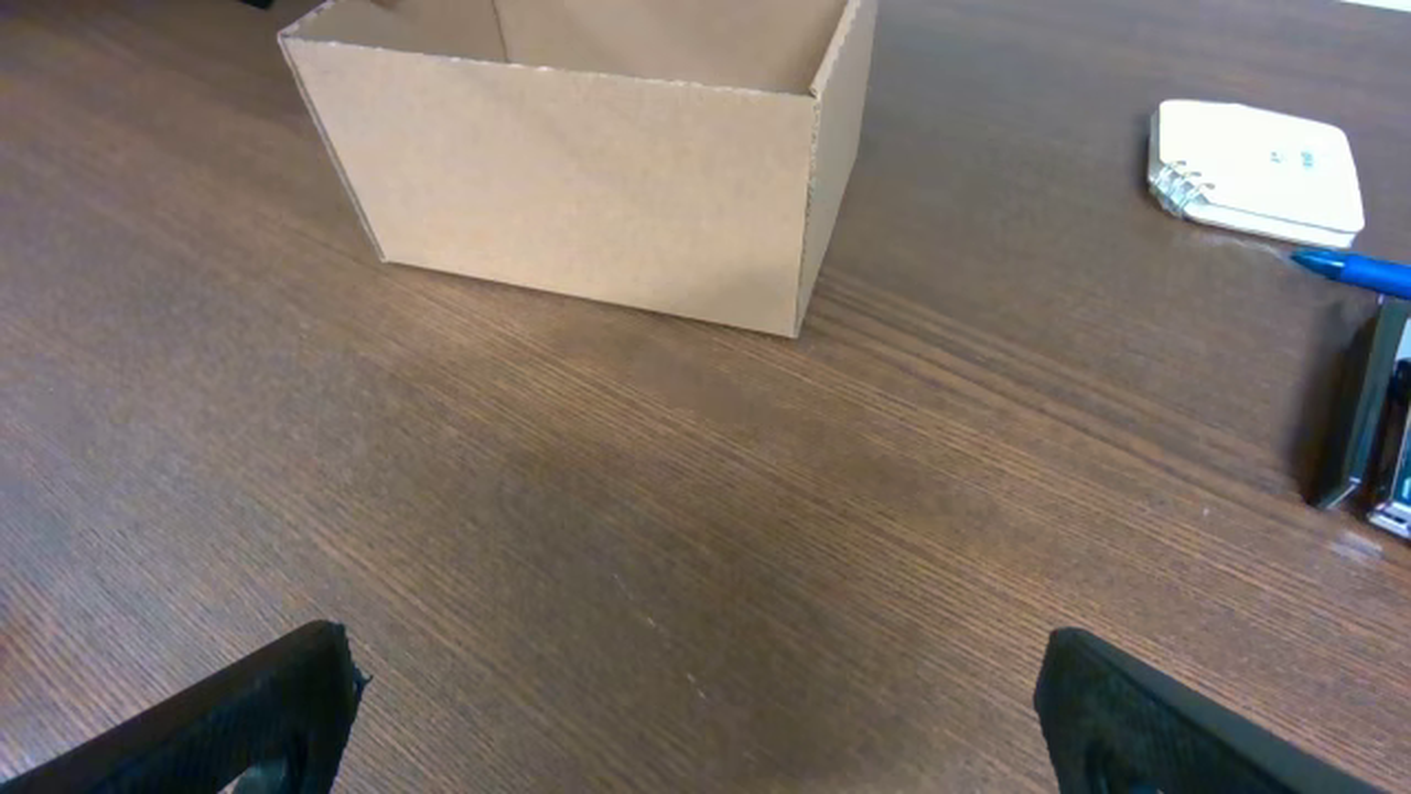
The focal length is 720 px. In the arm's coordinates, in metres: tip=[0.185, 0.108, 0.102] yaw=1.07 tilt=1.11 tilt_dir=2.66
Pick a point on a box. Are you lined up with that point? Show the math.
Box: pixel (596, 146)
Going straight down, the gripper lands: below the picture
Gap right in the picture ≈ -0.038 m
Gap up in the picture ≈ 0.181 m
Picture right, in the arm's axes = (cos(yaw), sin(yaw)) = (cos(1.07), sin(1.07)) = (0.480, 0.877)
Picture up, in the arm's axes = (-sin(yaw), cos(yaw)) = (-0.877, 0.480)
Move = gap right × picture right + gap up × picture up = -0.038 × (0.480, 0.877) + 0.181 × (-0.877, 0.480) = (-0.177, 0.054) m
Goal = tip + move = (0.185, 0.108) + (-0.177, 0.054) = (0.008, 0.162) m
Distance to move = √((-0.177)² + 0.054²) = 0.185 m
Lined up (within 0.02 m)? 0.185 ≥ 0.02, so no
